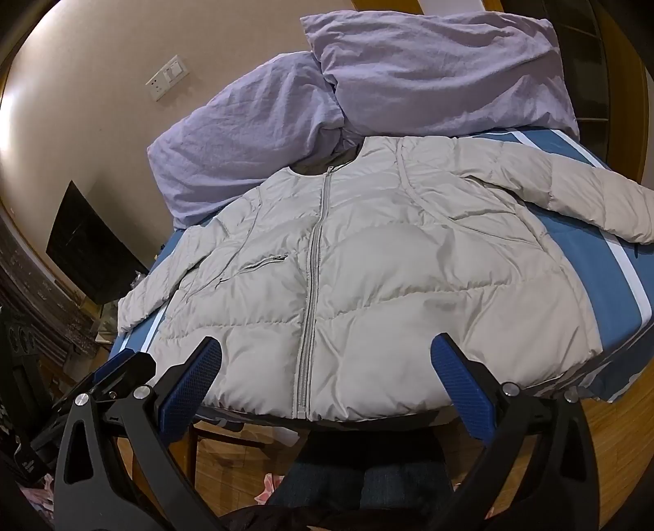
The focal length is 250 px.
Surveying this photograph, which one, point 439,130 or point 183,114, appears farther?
point 183,114

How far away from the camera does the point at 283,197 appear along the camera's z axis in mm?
497

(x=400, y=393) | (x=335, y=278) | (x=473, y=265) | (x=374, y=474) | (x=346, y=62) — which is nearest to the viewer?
(x=400, y=393)

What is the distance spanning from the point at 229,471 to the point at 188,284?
105.9 centimetres

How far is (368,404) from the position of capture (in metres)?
0.167

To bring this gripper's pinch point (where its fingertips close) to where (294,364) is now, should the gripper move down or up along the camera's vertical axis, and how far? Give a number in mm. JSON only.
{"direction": "down", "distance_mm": 54}

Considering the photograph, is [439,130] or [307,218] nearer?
[307,218]

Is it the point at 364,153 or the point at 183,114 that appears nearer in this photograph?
the point at 364,153

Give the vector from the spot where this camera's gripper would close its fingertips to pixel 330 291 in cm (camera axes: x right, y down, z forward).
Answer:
(0.4, -1.0, 13.6)

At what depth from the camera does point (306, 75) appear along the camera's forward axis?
0.469 m

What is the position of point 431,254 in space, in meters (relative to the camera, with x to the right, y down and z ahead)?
(0.099, -0.011, 0.224)

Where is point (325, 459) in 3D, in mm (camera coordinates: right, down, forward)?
(-1, 374, 383)

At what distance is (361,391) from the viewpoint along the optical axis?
174 mm

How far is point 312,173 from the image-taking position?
0.530 m

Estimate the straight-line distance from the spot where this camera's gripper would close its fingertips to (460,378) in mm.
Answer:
71

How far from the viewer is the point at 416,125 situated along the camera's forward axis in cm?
45.4

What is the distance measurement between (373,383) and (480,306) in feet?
0.365

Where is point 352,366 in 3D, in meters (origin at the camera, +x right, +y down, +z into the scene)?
(0.022, 0.082, 0.194)

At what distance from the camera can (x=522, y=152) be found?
11.17 inches

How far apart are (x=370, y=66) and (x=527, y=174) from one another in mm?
383

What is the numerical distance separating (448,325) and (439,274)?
5.0 centimetres

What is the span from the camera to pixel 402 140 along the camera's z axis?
0.466 metres

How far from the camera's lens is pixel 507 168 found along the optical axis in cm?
26.2

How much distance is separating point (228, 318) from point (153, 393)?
9.22 inches

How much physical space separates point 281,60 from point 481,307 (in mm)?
646

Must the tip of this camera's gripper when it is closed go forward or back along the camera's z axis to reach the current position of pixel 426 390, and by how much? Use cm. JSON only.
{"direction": "forward", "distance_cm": 2.5}

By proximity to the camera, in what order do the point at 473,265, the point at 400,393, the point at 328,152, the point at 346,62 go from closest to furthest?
1. the point at 400,393
2. the point at 473,265
3. the point at 346,62
4. the point at 328,152
